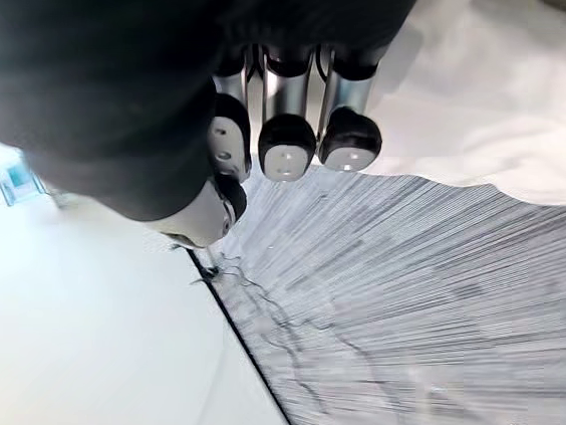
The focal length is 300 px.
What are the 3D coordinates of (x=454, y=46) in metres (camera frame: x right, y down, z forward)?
(0.071, -0.069, 0.132)

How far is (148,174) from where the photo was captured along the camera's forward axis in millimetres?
71

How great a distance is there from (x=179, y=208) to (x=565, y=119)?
0.541 feet

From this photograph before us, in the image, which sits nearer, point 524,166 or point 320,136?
point 320,136

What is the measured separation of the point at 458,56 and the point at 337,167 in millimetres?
77

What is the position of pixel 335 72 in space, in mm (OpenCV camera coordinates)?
(16, -42, 92)

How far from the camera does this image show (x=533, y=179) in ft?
0.55

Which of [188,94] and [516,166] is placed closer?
[188,94]

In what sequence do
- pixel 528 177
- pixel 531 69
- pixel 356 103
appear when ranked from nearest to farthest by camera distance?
pixel 356 103, pixel 531 69, pixel 528 177

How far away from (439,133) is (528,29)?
0.168 ft

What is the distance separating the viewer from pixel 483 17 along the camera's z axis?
0.12m

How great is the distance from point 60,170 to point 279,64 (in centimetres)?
6.6

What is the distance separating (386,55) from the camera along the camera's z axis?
136 mm

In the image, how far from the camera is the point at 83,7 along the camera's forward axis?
4.2 centimetres

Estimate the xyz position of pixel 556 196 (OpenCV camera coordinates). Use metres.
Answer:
(0.147, -0.009, 0.172)

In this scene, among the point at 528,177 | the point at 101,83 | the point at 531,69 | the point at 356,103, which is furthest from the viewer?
the point at 528,177

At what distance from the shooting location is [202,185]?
0.280ft

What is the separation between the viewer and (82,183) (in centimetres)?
7.1

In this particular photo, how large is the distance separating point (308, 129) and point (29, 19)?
77 mm

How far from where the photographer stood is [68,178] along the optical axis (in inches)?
2.72

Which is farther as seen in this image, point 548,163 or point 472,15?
point 548,163

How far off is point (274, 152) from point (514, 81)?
0.11m

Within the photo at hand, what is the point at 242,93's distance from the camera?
0.318 feet
